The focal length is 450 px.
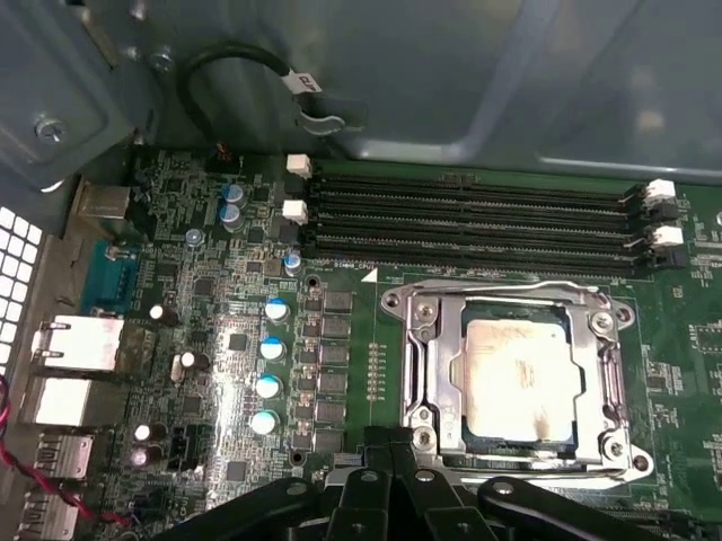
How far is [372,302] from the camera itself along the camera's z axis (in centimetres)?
17.8

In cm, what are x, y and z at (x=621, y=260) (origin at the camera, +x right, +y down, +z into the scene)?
(10.8, -0.6, 18.3)

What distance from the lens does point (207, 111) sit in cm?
16.8

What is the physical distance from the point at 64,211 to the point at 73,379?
57 millimetres

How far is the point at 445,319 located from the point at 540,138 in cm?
8.3

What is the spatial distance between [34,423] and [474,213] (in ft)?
0.565

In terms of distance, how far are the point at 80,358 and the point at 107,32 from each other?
96 millimetres

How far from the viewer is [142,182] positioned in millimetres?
186

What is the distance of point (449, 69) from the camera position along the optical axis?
149 millimetres

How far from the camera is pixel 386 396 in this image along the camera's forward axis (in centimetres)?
16.8

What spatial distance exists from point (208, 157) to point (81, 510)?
0.137m

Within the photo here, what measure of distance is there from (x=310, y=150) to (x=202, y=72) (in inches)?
2.21

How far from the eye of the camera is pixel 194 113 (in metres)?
0.162

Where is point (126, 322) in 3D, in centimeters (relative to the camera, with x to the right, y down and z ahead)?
(-7.6, 1.6, 14.6)

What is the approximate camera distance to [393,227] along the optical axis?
0.185 m

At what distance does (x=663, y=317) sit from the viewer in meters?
0.181

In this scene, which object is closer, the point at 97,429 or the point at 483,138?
the point at 97,429

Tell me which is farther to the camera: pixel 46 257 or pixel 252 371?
pixel 252 371

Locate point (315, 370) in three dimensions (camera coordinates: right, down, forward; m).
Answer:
(-0.016, 0.036, 0.169)

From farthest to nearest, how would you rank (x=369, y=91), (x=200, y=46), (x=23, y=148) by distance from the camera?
(x=369, y=91), (x=200, y=46), (x=23, y=148)

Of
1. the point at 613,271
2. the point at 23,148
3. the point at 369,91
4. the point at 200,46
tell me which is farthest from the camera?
the point at 613,271

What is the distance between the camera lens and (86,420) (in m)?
0.138

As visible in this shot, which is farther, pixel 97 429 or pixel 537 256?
pixel 537 256
